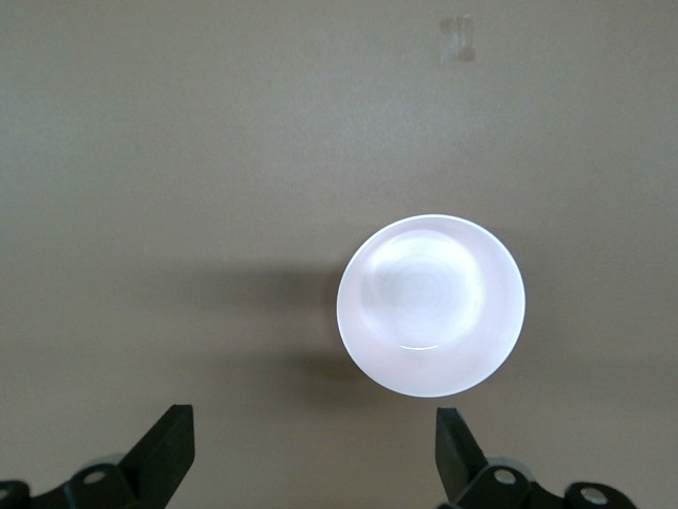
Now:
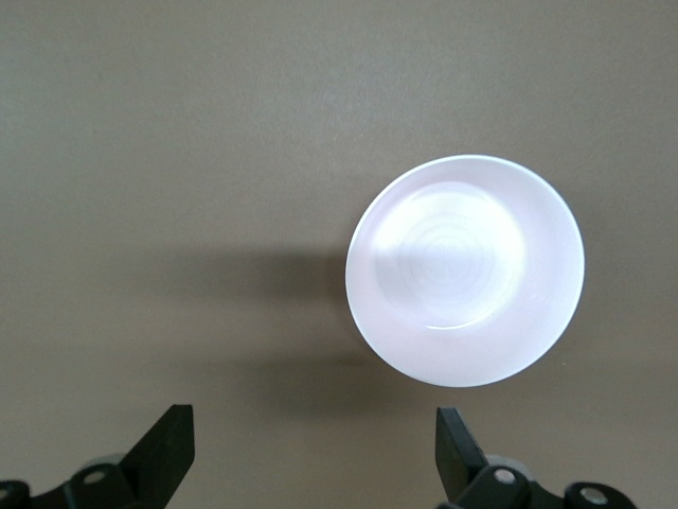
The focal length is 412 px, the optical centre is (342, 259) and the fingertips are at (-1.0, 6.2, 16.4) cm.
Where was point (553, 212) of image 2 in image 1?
[502, 261]
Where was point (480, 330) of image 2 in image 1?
[447, 350]
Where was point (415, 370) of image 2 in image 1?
[392, 383]
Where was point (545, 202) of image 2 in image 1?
[496, 253]
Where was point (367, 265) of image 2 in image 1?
[355, 297]
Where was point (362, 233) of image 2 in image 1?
[351, 271]
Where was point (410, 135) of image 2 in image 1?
[389, 192]
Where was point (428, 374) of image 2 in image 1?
[403, 387]
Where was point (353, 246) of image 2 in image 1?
[343, 282]
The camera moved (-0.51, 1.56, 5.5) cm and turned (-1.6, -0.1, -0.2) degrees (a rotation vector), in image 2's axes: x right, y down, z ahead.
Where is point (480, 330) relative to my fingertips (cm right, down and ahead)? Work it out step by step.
Match in image 1: (447, 350)
Lens distortion: small
Without the rotation = (447, 350) rotated by (1.6, 0.1, 0.2) degrees = (447, 338)
Parallax in x = 447 - 480 = -33 px
Pixels from centre = 447 - 342 = 105 px
Depth = (focal length × move right - pixels from centre × move ahead) / parallax = (412 × (-0.51) - 105 × 5.5) / (-33) = (-210.12 - 577.5) / (-33) = -787.62 / (-33) = 23.9 cm
Right of the camera = (x - centre x) × depth / focal length = (480 - 342) × 23.9 / 412 = 8.0 cm
Down from the camera = (y - centre y) × depth / focal length = (330 - 259) × 23.9 / 412 = 4.1 cm
From the fingertips = (right, down, depth) - fingertips = (8.0, 4.1, 23.9) - (-1.0, 6.2, 16.4) = (9.0, -2.1, 7.5) cm
Between the fingers? no
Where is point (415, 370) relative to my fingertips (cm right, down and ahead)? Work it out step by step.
Match in image 1: (392, 383)
Lens distortion: small
Without the rotation = (392, 383) rotated by (1.6, 0.1, 0.2) degrees = (392, 371)
Parallax in x = 392 - 415 = -23 px
Pixels from centre = 392 - 342 = 50 px
Depth = (focal length × move right - pixels from centre × move ahead) / parallax = (412 × (-0.51) - 50 × 5.5) / (-23) = (-210.12 - 275) / (-23) = -485.12 / (-23) = 21.1 cm
Right of the camera = (x - centre x) × depth / focal length = (415 - 342) × 21.1 / 412 = 3.7 cm
Down from the camera = (y - centre y) × depth / focal length = (370 - 259) × 21.1 / 412 = 5.7 cm
From the fingertips = (right, down, depth) - fingertips = (3.7, 5.7, 21.1) - (-1.0, 6.2, 16.4) = (4.7, -0.5, 4.7) cm
Between the fingers? no
